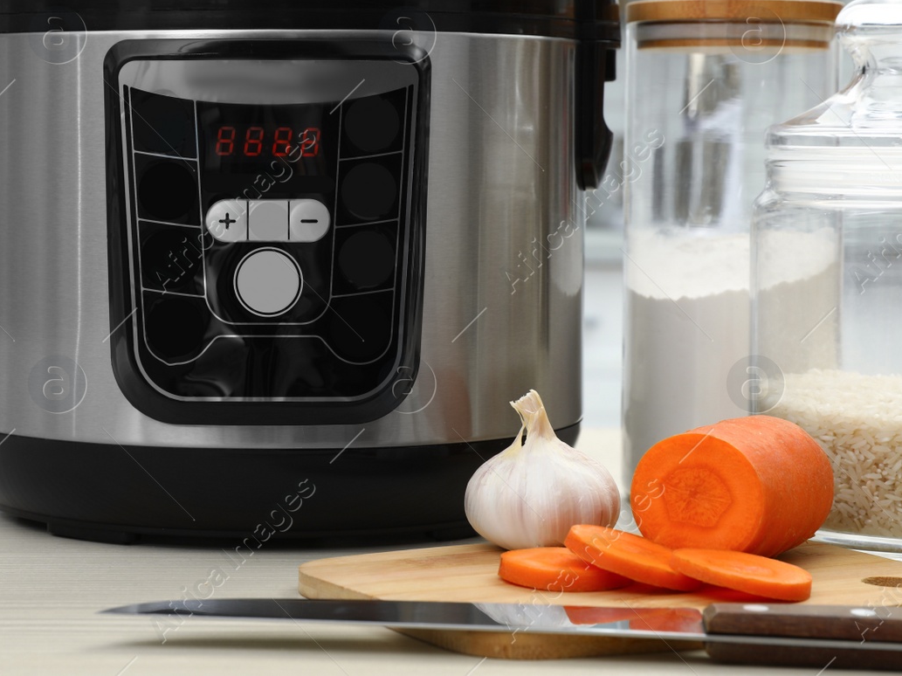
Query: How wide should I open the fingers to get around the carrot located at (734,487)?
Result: Roughly 51mm.
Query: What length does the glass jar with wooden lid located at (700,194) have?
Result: close to 219mm
